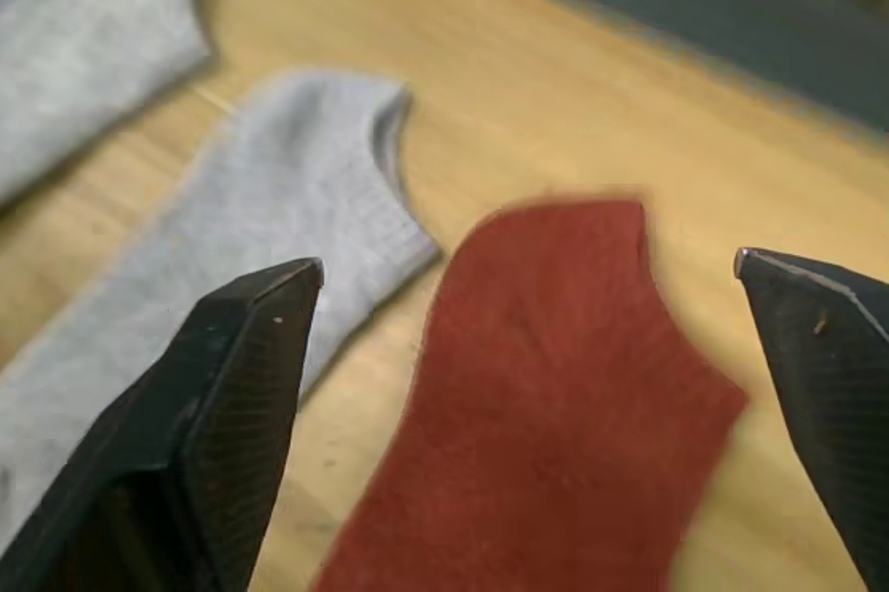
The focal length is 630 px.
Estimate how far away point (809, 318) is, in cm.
8.3
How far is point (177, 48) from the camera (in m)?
0.26
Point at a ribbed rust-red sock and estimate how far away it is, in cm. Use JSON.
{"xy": [551, 457], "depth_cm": 19.3}
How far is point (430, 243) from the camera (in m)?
0.23
